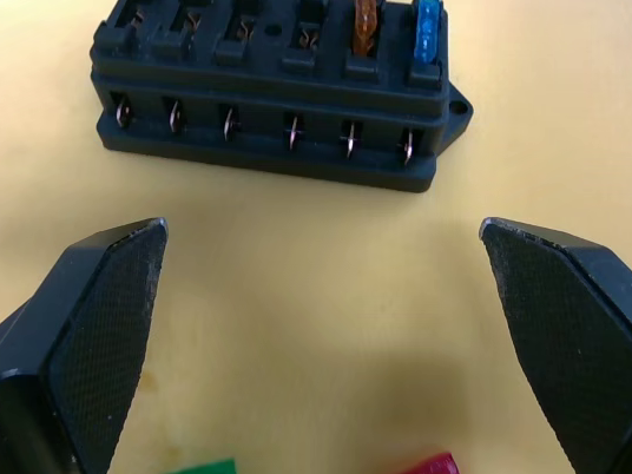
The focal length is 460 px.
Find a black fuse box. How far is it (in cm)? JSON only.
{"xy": [241, 74], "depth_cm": 11.1}
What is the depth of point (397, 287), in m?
0.111
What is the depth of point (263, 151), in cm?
12.3
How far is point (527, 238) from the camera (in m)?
0.083
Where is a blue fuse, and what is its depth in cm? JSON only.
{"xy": [429, 4], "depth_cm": 11.2}
